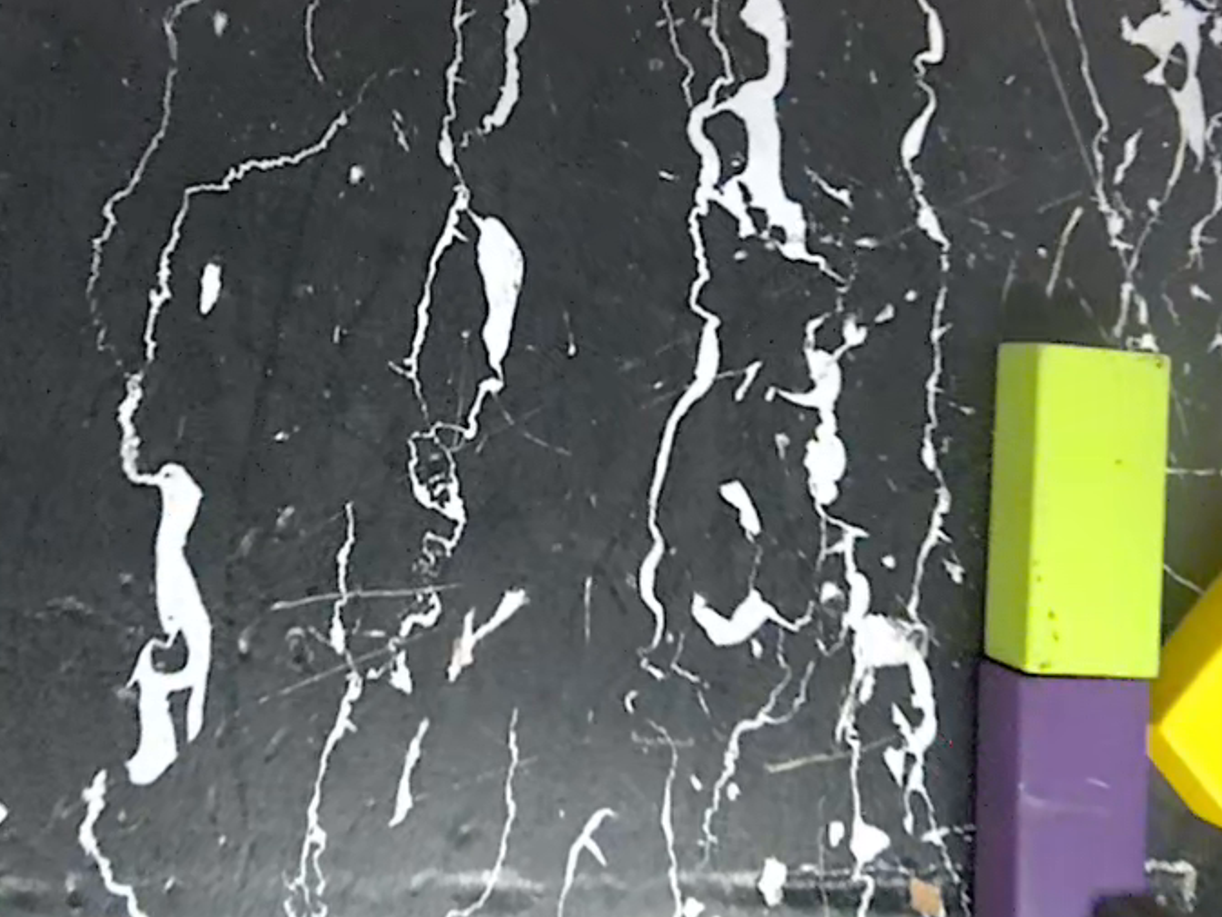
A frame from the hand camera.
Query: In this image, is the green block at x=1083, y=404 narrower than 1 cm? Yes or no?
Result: No
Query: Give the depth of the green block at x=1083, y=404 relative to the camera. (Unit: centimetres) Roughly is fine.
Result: Approximately 24 cm
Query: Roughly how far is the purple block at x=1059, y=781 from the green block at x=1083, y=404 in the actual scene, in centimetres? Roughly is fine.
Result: Approximately 7 cm
